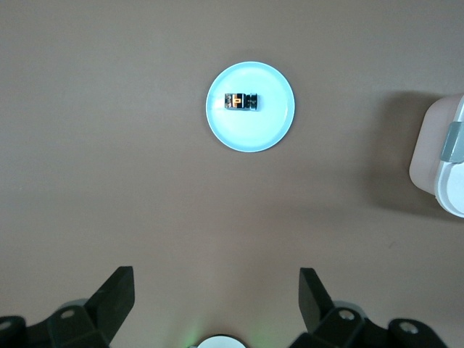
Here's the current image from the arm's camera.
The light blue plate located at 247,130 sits 60.7 cm from the camera.
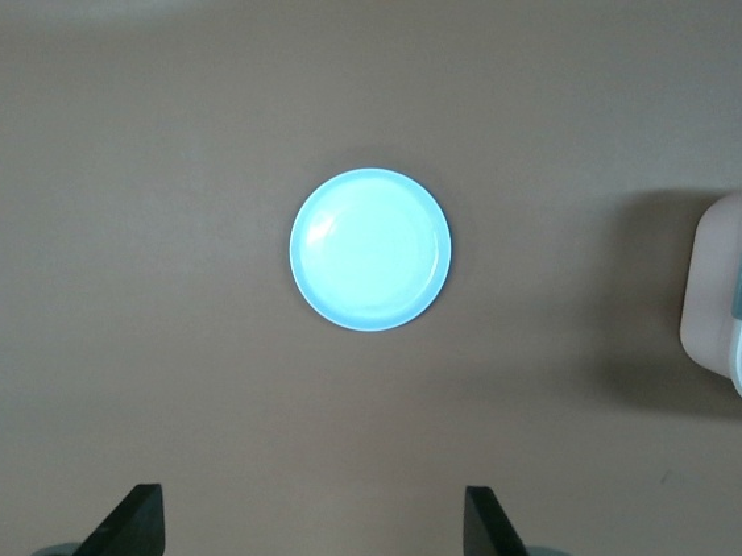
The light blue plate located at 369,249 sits 59.7 cm from the camera.
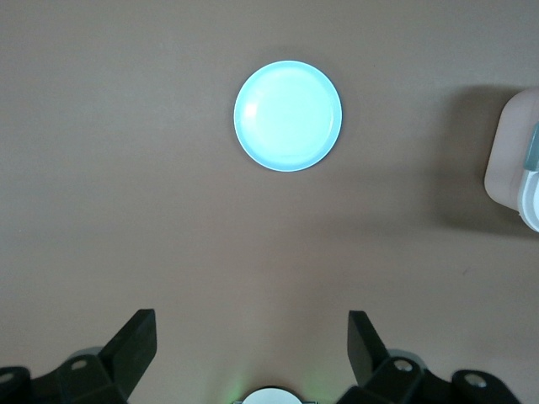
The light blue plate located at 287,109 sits 56.7 cm from the camera.
